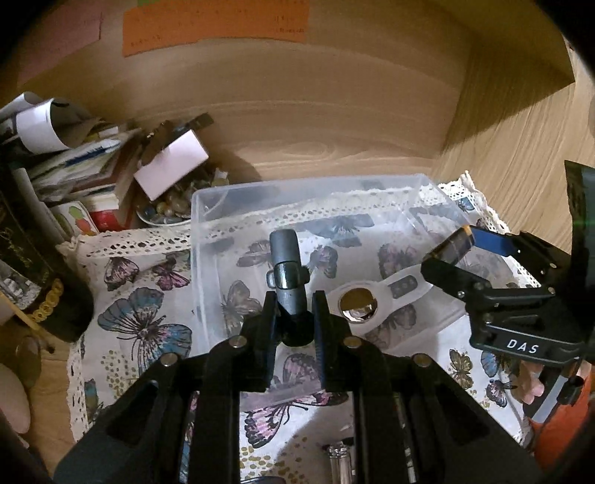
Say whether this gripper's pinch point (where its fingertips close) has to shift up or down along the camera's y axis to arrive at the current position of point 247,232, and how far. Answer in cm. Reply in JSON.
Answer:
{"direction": "up", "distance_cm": 4.3}

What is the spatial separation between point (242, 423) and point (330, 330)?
0.361 ft

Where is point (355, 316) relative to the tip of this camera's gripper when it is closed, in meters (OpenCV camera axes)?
(0.040, 0.018, 0.019)

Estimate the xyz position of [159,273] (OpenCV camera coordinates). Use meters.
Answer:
(-0.130, 0.031, 0.186)

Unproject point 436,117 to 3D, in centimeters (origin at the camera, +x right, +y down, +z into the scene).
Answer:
(25.0, -22.2, 31.4)

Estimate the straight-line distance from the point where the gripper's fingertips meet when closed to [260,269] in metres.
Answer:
0.091

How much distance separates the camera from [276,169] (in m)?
0.309

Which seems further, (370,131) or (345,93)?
(370,131)

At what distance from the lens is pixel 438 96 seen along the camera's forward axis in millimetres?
282

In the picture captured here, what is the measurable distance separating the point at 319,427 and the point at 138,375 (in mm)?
143

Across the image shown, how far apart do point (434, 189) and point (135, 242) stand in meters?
0.322

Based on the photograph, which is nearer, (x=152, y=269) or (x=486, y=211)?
(x=152, y=269)

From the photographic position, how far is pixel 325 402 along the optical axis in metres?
0.135

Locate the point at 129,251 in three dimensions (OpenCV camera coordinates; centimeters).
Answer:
(-16.0, 1.1, 17.4)

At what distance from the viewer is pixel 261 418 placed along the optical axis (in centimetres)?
12.1

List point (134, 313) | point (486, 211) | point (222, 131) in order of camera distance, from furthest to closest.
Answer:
point (486, 211) > point (222, 131) > point (134, 313)

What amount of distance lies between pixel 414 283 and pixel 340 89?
0.250 meters

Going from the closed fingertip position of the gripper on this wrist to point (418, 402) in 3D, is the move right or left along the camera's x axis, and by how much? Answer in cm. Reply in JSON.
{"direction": "right", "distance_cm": 3.7}

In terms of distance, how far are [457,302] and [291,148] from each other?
28.6cm

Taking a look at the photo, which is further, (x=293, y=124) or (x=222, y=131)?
(x=293, y=124)

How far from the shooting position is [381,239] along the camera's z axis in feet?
0.859

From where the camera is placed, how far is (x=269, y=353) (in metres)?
0.075

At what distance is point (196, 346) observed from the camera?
0.496 ft

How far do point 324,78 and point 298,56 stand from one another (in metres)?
0.045

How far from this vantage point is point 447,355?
0.163 m

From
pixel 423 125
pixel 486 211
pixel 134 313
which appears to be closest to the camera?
pixel 134 313

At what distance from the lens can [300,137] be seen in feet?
0.939
